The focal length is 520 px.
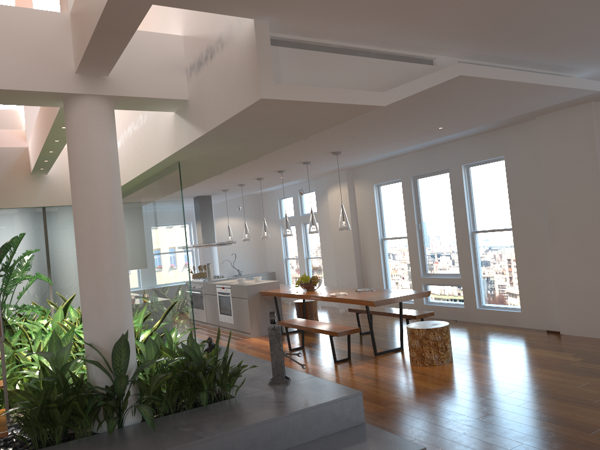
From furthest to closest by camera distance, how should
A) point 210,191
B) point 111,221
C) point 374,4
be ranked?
point 210,191 > point 111,221 > point 374,4

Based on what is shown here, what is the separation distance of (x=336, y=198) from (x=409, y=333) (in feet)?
16.1

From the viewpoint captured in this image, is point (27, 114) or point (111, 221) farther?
point (27, 114)

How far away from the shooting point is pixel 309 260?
38.3ft

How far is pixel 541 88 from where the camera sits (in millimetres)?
4291

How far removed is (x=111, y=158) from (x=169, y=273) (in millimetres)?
1731

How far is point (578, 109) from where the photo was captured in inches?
237

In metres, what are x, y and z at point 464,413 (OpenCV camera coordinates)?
(1.28, 1.47, 4.05)

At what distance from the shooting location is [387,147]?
21.7 ft

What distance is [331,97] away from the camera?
10.1ft

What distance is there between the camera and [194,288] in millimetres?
10302

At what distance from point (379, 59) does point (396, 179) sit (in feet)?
18.3

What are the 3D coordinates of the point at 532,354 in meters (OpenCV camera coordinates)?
(2.51, 1.39, 5.60)

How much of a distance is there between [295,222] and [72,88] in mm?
8689

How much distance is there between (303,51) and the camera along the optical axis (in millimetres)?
3163

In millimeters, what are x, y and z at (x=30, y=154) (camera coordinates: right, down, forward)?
(-3510, -920, 6773)

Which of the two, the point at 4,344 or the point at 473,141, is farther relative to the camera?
the point at 473,141

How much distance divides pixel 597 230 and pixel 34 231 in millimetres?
7149

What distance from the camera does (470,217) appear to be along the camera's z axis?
25.2ft

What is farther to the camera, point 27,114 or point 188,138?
point 27,114

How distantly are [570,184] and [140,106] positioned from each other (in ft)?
16.3

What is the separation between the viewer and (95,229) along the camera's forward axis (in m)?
3.43

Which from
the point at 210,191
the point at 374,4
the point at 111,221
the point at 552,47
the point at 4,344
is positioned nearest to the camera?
the point at 374,4
